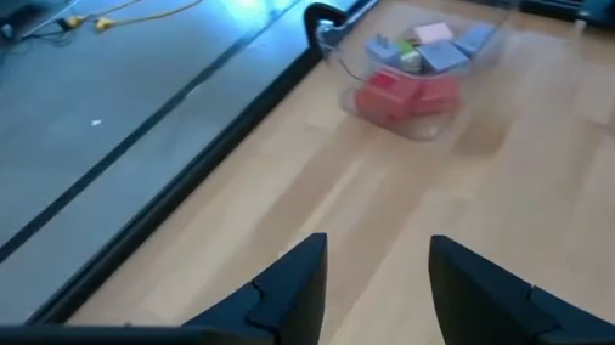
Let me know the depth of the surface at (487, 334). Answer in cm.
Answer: The camera sees the surface at (487, 334) at a depth of 6.8 cm.
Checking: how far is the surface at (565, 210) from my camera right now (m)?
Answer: The camera is separated from the surface at (565, 210) by 0.374 m.
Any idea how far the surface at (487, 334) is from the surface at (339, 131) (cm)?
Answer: The surface at (487, 334) and the surface at (339, 131) sit about 44.0 cm from each other.
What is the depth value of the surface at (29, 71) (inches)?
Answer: Measured from the camera, the surface at (29, 71) is 94.2 in away.
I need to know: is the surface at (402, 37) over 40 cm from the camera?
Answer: Yes
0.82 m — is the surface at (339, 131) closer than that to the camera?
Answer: Yes
